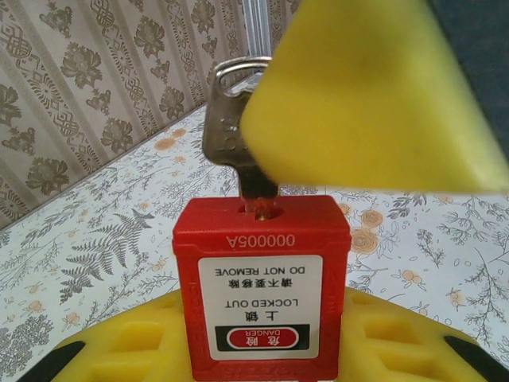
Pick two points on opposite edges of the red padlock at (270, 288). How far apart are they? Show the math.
Actual size ≈ 3.7 cm
Edge pixels: (180, 288), (344, 288)
Size in pixels = 344 − 180 = 164 px
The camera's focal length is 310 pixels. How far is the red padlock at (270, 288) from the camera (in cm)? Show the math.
Depth = focal length × actual size / size in pixels = 310 × 3.7 / 164 = 7.0 cm
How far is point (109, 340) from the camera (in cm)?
6.8
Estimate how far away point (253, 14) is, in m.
0.737
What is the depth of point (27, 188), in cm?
51.4
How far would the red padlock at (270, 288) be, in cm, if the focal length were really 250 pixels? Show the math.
Depth = focal length × actual size / size in pixels = 250 × 3.7 / 164 = 5.6 cm
